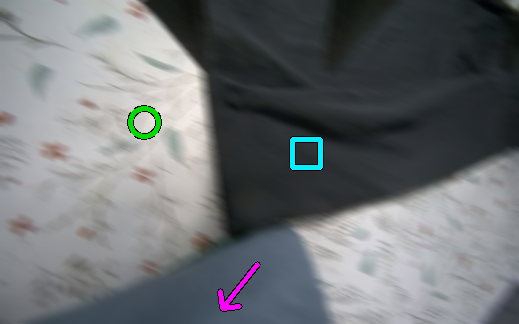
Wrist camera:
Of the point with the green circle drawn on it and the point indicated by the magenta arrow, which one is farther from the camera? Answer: The point with the green circle drawn on it.
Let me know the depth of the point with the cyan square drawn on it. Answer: 8.0 inches.
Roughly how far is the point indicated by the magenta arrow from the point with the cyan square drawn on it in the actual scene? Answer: 5.9 inches.
